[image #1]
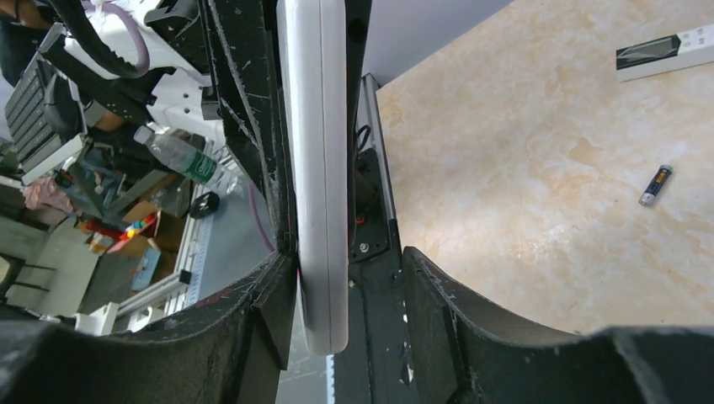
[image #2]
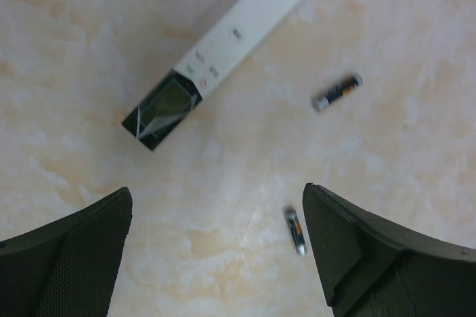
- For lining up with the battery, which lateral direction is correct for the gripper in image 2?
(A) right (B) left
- A
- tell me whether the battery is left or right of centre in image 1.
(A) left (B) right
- B
